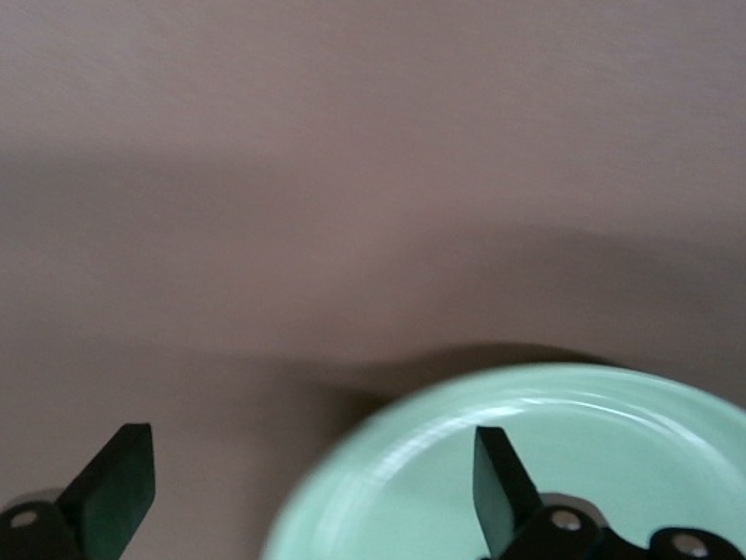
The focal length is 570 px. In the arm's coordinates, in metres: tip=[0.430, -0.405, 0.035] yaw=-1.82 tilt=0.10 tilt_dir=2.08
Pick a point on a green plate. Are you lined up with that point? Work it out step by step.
Green plate: pixel (661, 452)
Where the gripper would land: (329, 395)
Gap right in the image ≈ 0.115 m
Gap up in the image ≈ -0.017 m
Image right, in the arm's axes = (cos(yaw), sin(yaw)) = (cos(-1.82), sin(-1.82)) = (-0.247, -0.969)
Image up, in the arm's axes = (-sin(yaw), cos(yaw)) = (0.969, -0.247)
Move = gap right × image right + gap up × image up = 0.115 × (-0.247, -0.969) + (-0.017) × (0.969, -0.247) = (-0.045, -0.107) m
New position = tip + move = (0.430, -0.405) + (-0.045, -0.107) = (0.385, -0.512) m
Distance to move = √((-0.045)² + (-0.107)²) = 0.116 m
Lined up (within 0.02 m)? 0.116 ≥ 0.02, so no
